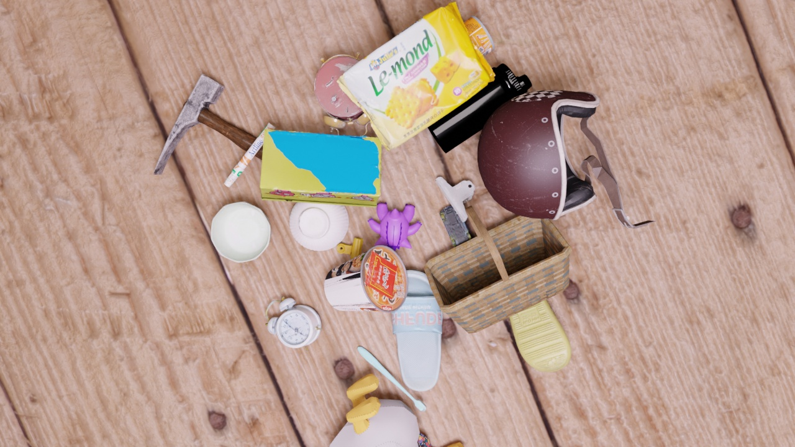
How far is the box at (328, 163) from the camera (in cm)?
106.0
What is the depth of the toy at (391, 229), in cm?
110.1
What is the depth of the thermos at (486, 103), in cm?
106.2
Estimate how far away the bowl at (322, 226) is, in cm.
110.5
